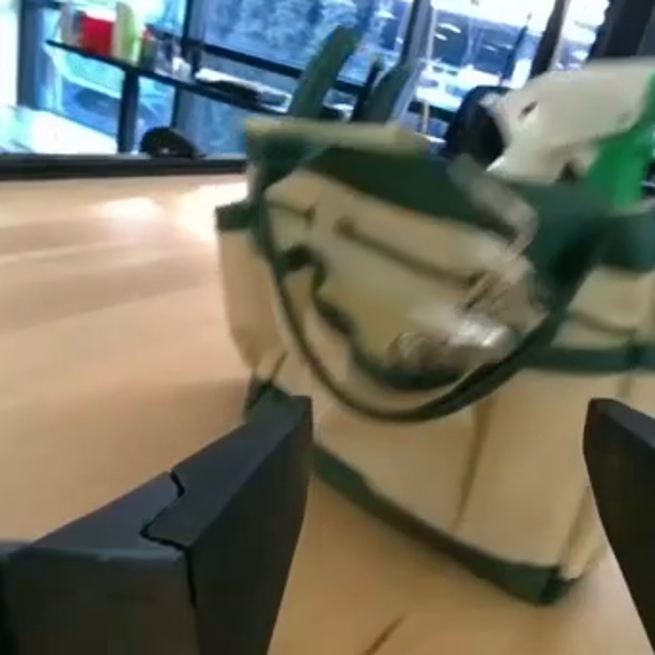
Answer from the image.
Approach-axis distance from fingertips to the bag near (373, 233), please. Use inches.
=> About 4.6 inches.
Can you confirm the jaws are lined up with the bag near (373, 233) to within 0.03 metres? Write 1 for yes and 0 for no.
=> 1
